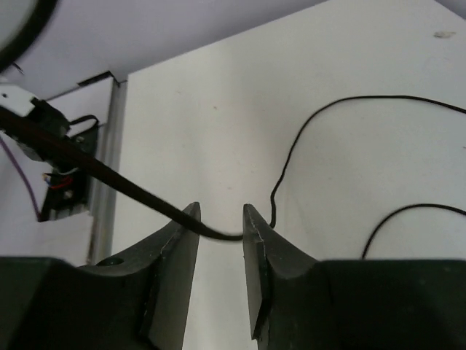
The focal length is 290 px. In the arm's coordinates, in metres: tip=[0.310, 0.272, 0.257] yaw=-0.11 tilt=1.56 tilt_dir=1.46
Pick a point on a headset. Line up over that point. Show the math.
Headset: pixel (299, 133)
Going straight down, the gripper lands at: (278, 317)
Error right in the image ≈ 0.063 m
Error up in the image ≈ 0.276 m
Image right, in the arm's axes = (cos(yaw), sin(yaw)) = (cos(-0.11), sin(-0.11)) = (0.994, -0.110)
Image up, in the arm's axes = (-sin(yaw), cos(yaw)) = (0.110, 0.994)
Move = error right × image right + error up × image up = 0.063 × (0.994, -0.110) + 0.276 × (0.110, 0.994) = (0.093, 0.267) m
Goal = tip + move = (0.310, 0.272) + (0.093, 0.267) = (0.403, 0.539) m
Distance to move = √(0.093² + 0.267²) = 0.283 m
Lined up before the move (within 0.02 m)? 0.283 ≥ 0.02, so no
